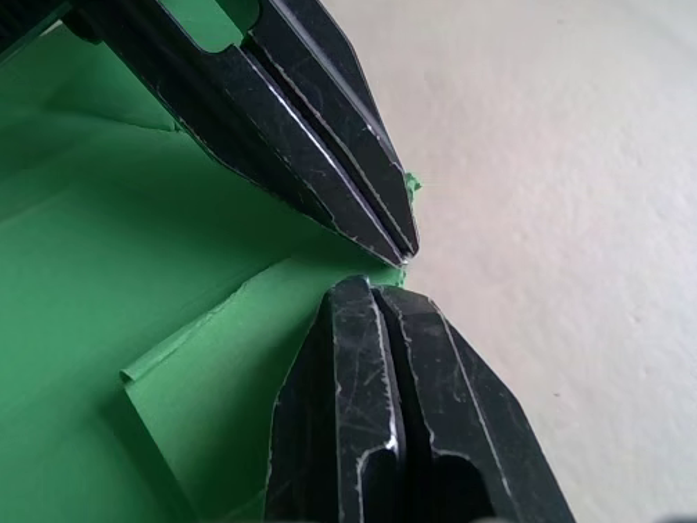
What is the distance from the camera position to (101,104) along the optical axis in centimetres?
12.1

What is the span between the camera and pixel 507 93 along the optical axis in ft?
0.443

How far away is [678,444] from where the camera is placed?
10.2 centimetres

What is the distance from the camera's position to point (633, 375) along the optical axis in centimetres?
10.7

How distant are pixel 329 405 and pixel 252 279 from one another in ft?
0.162

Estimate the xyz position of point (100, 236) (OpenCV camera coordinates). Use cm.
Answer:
(-5.0, -0.5, 10.7)

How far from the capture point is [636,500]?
9.7 centimetres

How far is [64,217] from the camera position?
108mm

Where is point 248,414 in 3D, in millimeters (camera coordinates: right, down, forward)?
(-17, 26, 93)

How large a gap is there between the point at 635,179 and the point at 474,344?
6.0 cm

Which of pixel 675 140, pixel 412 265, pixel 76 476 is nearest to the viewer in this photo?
pixel 76 476

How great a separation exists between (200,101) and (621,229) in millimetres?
94

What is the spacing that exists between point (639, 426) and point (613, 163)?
0.061m

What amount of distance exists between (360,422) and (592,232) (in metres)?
0.083

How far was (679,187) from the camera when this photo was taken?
0.422ft

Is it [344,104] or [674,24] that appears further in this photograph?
[674,24]

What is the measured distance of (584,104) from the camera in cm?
13.6

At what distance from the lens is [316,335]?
0.079 metres

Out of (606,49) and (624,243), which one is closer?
(624,243)

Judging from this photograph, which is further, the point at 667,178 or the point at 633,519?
the point at 667,178

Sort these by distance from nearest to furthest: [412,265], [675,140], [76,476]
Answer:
[76,476] → [412,265] → [675,140]

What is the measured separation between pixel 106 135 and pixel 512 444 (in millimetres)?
104

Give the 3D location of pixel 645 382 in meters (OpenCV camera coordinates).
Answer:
(0.058, 0.023, 0.107)
